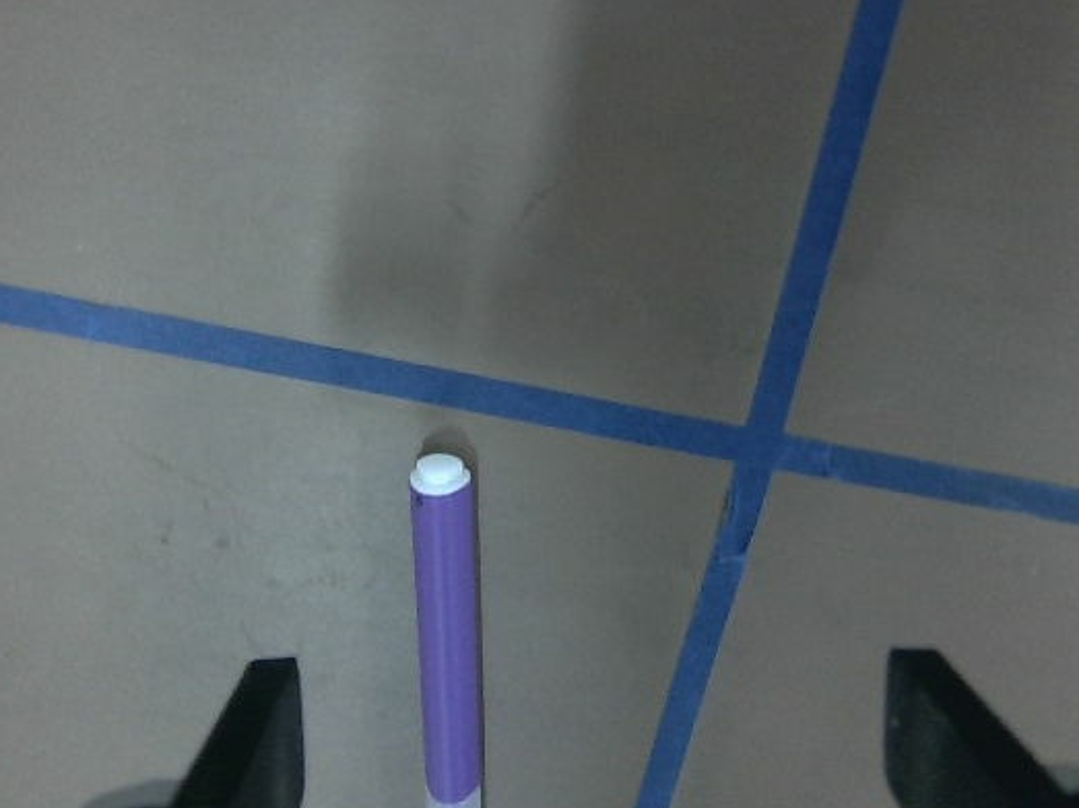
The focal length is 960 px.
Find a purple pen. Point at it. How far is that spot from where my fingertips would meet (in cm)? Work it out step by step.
Where the fingertips would meet: at (587, 674), depth ~ 16.0 cm
Purple pen: at (440, 481), depth ~ 23.7 cm
Forward = object depth - fingertip depth = 23.7 - 16.0 = 7.7 cm
Right of the fingertips ~ -3.0 cm
Down from the fingertips ~ -2.0 cm
Total distance = sqrt(forward**2 + right**2 + down**2) = sqrt(7.7**2 + (-3.0)**2 + (-2.0)**2) = 8.5 cm
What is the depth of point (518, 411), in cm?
24.4
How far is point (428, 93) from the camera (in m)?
0.22
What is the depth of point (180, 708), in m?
0.27
